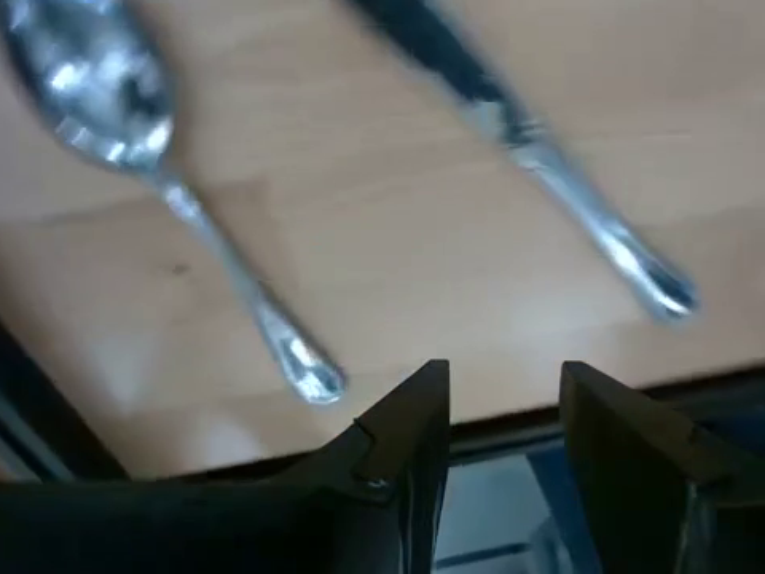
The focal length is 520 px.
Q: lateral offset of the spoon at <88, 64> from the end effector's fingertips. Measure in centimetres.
That's 11.2 cm left.

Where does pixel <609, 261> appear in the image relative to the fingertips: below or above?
Pixel <609, 261> appears above the fingertips in the image.

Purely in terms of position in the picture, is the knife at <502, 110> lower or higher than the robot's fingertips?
In the picture, the knife at <502, 110> appears higher than the robot's fingertips.

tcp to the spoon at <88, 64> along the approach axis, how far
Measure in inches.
2.5 in from the fingertips.

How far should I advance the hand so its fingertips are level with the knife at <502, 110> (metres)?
0.082 m forward.

